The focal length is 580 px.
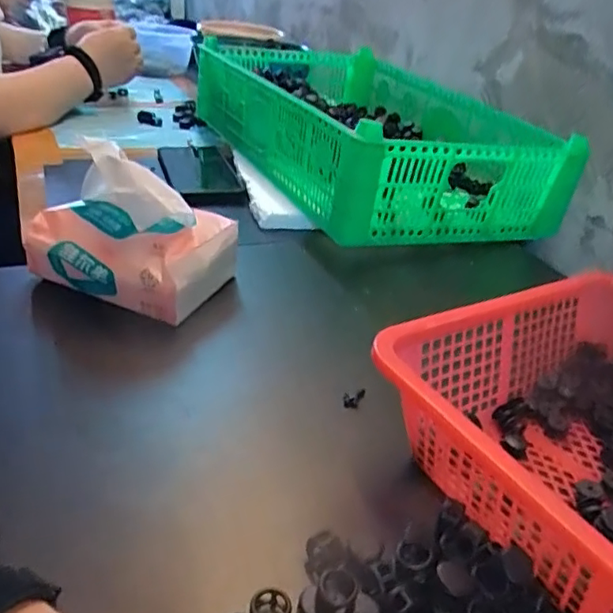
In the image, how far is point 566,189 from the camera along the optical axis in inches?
24.82

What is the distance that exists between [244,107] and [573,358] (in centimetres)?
53.1

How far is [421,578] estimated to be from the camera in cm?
25.5

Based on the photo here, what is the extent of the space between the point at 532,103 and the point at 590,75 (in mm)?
91

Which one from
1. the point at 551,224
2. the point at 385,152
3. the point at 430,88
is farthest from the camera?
the point at 430,88

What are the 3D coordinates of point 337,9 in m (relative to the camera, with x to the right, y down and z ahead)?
(0.059, -0.561, 1.098)

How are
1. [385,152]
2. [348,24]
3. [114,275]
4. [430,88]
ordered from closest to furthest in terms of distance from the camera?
1. [114,275]
2. [385,152]
3. [430,88]
4. [348,24]

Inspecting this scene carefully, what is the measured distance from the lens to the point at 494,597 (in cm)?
24.6

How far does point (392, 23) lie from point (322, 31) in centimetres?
25.9

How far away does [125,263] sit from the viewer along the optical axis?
0.417 meters

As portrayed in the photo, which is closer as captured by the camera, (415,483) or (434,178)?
(415,483)

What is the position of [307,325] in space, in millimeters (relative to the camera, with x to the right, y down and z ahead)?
(1, 16, 479)

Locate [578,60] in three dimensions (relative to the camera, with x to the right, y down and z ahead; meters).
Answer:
(0.308, -0.279, 0.656)

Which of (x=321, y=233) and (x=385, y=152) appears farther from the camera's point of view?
(x=321, y=233)

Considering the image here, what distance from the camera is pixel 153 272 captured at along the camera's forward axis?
41.1cm

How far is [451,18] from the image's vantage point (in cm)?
83.5

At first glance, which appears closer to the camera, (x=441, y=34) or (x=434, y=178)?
(x=434, y=178)

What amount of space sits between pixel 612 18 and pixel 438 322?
1.616 ft

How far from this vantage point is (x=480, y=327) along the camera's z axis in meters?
0.349

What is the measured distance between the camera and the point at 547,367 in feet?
1.307

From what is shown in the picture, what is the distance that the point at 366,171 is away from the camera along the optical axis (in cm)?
50.5

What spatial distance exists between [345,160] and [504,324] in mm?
224

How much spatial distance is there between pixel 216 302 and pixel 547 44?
52.5 cm
